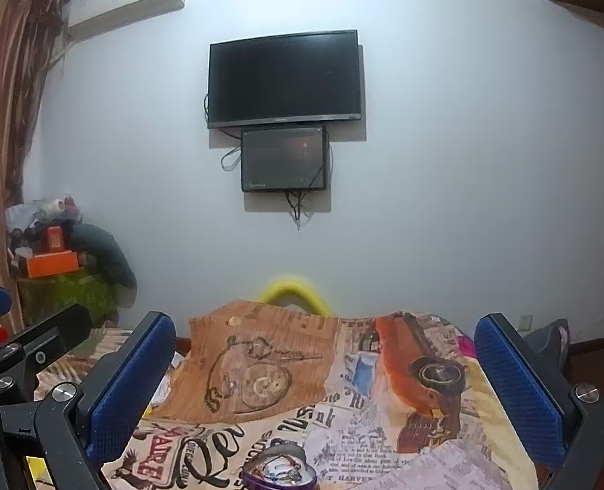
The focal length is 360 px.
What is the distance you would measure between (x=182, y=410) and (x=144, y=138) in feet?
4.803

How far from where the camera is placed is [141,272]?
1.826m

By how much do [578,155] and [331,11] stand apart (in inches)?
57.28

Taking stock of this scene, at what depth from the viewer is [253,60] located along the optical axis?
4.883 feet

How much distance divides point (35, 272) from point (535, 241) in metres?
2.426

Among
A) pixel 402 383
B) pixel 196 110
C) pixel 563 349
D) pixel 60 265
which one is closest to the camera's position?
pixel 402 383

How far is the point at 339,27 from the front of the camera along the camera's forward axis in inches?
57.73

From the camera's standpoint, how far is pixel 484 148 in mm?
1459

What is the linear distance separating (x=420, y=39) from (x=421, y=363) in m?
1.421

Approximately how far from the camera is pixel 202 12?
5.079 feet

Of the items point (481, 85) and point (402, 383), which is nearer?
point (402, 383)

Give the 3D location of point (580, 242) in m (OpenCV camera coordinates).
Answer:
(1.445, 0.018, 1.444)

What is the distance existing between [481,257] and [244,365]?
4.097 feet

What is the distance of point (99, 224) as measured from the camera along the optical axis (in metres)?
1.819

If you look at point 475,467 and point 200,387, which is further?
point 200,387

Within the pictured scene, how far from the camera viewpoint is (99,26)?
1.621 m

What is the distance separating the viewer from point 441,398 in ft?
2.382

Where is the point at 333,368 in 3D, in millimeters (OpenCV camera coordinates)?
(71, 291, 800)

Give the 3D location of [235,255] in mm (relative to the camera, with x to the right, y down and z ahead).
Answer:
(-327, 51, 1729)

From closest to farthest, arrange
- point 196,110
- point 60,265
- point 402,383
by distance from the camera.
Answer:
point 402,383 < point 60,265 < point 196,110

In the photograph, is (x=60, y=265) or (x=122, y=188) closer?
(x=60, y=265)

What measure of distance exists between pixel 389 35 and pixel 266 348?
1456 millimetres

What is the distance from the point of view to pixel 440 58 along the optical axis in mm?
1418
